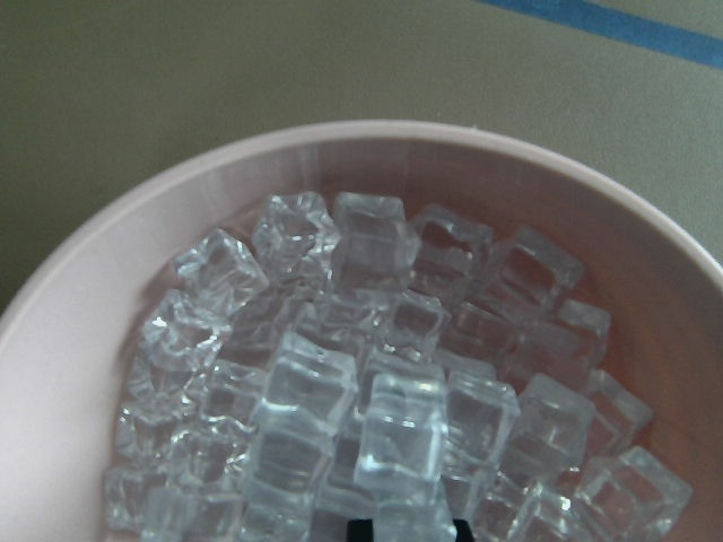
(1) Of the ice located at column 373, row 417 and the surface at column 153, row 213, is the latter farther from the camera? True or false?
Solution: false
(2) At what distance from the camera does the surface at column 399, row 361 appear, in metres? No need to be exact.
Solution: 0.16 metres
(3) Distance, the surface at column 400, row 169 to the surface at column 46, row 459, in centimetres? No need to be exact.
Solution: 12 centimetres
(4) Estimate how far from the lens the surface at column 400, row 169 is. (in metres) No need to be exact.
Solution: 0.13 metres
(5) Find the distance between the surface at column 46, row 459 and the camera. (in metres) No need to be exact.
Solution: 0.14 metres
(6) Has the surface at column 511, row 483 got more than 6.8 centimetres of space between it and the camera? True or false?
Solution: true
